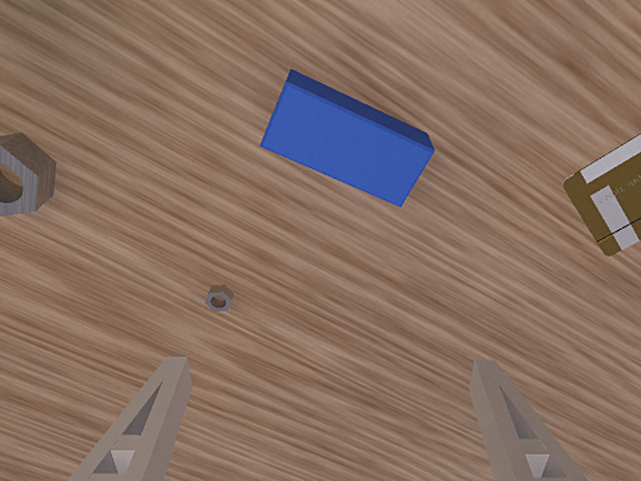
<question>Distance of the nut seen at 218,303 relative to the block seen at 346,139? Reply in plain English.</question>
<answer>About 124mm, straight-line.</answer>
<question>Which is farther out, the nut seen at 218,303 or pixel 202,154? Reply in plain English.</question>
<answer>The farther one is the nut seen at 218,303.</answer>
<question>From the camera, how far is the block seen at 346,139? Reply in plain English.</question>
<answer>I'd estimate 204mm.</answer>
